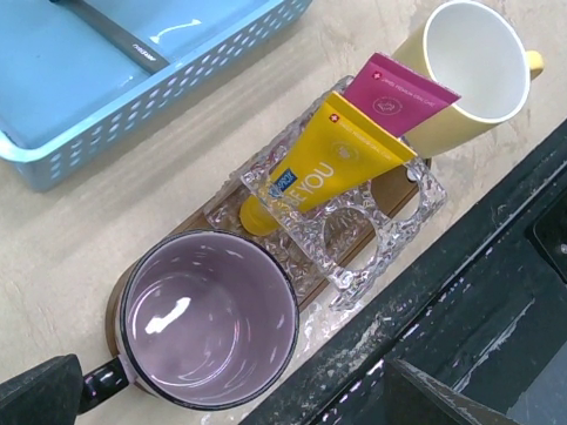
1. Measure how far the pink toothpaste is from the gripper's fingertips.
161 millimetres
2. How far away is the yellow mug @ (x=465, y=52) from the hand's fingertips?
305 millimetres
3. Would the gripper have to move left or right to meet the yellow toothpaste tube?
right
4. Determine the left-right offset of the purple mug @ (x=206, y=325) from the fingertips.
left by 24 millimetres
5. How far does the arm still need to advance before the fingertips are even with the yellow toothpaste tube?
121 millimetres
